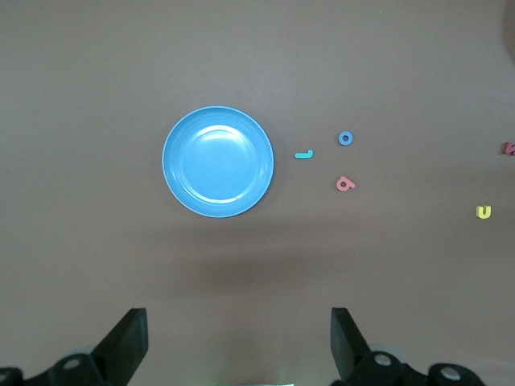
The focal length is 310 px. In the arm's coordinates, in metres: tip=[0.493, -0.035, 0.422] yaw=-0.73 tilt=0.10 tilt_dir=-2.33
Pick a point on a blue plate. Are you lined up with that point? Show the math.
Blue plate: pixel (217, 152)
Going straight down, the gripper lands at: (255, 187)
Error right in the picture ≈ -0.067 m
Error up in the picture ≈ 0.065 m
Picture right, in the arm's axes = (cos(yaw), sin(yaw)) = (cos(-0.73), sin(-0.73)) = (0.745, -0.667)
Picture up, in the arm's axes = (-sin(yaw), cos(yaw)) = (0.667, 0.745)
Move = error right × picture right + error up × picture up = -0.067 × (0.745, -0.667) + 0.065 × (0.667, 0.745) = (-0.007, 0.093) m
New position = tip + move = (0.493, -0.035) + (-0.007, 0.093) = (0.486, 0.058) m
Distance to move = √((-0.007)² + 0.093²) = 0.093 m
Lined up (within 0.02 m)? 0.093 ≥ 0.02, so no
